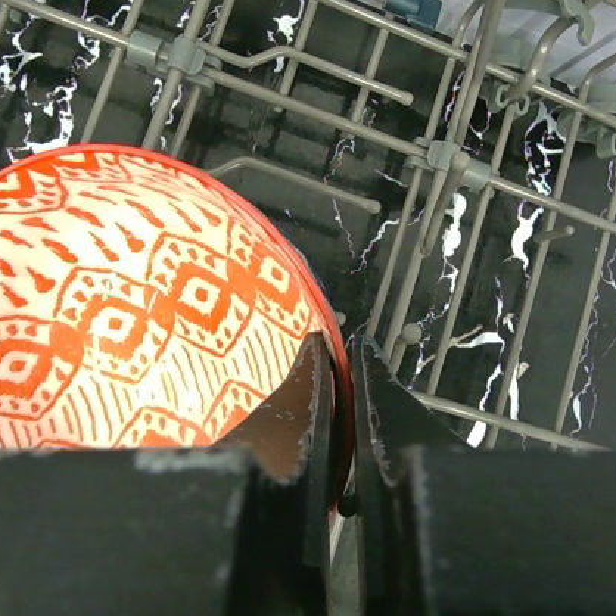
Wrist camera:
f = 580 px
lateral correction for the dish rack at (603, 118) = Right
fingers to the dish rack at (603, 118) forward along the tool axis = 11.9 centimetres
